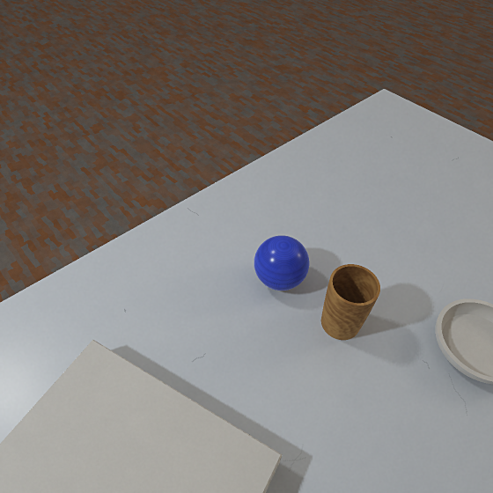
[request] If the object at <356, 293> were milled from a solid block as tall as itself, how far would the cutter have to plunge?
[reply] 2.0 inches.
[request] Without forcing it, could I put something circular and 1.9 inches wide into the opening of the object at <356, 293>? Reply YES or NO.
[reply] NO.
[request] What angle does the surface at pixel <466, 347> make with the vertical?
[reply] 90°.
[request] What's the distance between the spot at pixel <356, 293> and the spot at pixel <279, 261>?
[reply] 2.5 inches.
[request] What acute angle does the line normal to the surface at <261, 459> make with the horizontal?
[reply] 90°.
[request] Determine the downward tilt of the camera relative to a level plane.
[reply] 50°.
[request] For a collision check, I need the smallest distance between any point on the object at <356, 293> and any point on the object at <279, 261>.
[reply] 0.9 inches.
